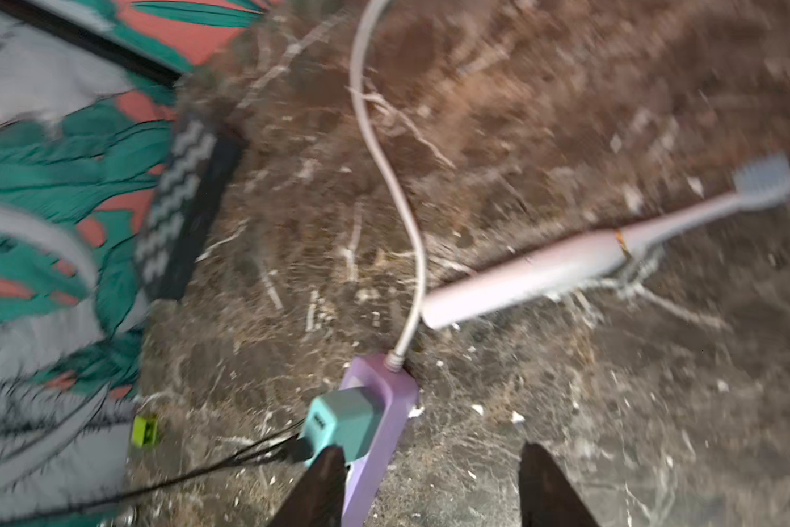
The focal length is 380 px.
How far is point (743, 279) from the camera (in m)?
0.19
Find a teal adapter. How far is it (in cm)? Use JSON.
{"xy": [343, 413], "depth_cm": 24.1}
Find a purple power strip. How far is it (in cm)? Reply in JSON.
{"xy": [393, 384], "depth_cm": 27.5}
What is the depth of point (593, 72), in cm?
24.9
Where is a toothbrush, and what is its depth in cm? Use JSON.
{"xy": [589, 254], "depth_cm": 21.5}
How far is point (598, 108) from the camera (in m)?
0.24
